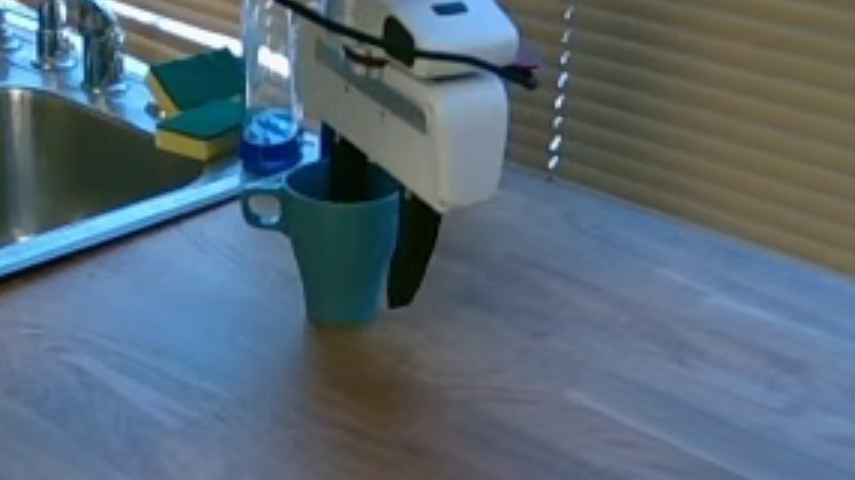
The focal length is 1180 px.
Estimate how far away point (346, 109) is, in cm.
75.1
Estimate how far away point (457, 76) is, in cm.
63.9
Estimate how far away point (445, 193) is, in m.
0.663
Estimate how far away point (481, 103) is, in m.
0.647
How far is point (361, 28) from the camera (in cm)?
66.5
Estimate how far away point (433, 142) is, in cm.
66.3
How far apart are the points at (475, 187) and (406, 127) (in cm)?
5.7
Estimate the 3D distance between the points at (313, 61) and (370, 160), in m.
0.075
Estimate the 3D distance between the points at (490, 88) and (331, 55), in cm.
14.6
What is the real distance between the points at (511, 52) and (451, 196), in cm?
8.4
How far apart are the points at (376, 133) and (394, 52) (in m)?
0.078
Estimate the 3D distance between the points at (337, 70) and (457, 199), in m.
0.144
